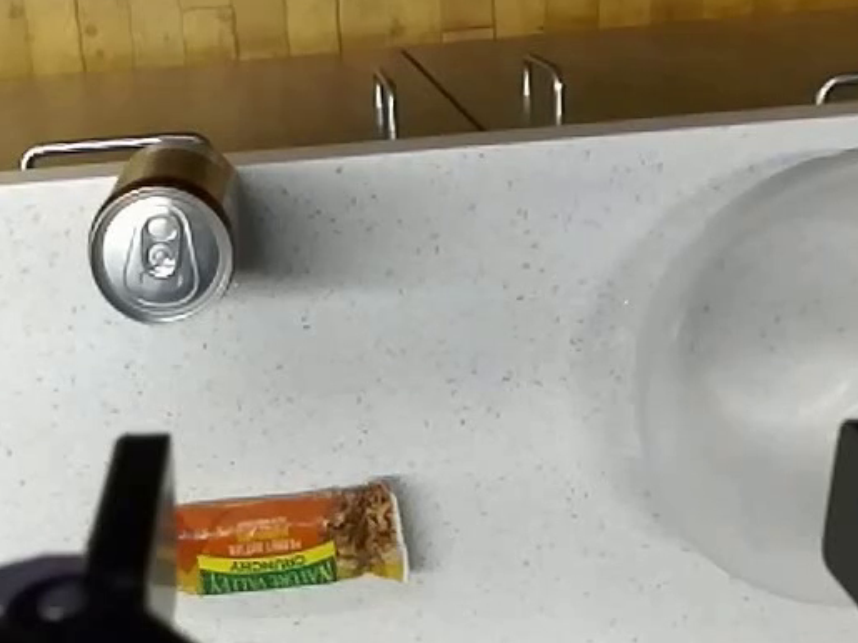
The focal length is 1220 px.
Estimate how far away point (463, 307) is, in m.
0.571
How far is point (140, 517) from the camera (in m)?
0.134
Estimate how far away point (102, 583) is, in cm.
11.7
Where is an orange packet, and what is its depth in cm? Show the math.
Pixel: (289, 540)
Edges: (285, 495), (292, 587)
Size in the image = sqrt((292 - 285)^2 + (587 - 495)^2) = 92 px
Physical size ≈ 4.4 cm
Depth = focal length * physical size / size in the image = 1220 * 4.4 / 92 = 58.3 cm
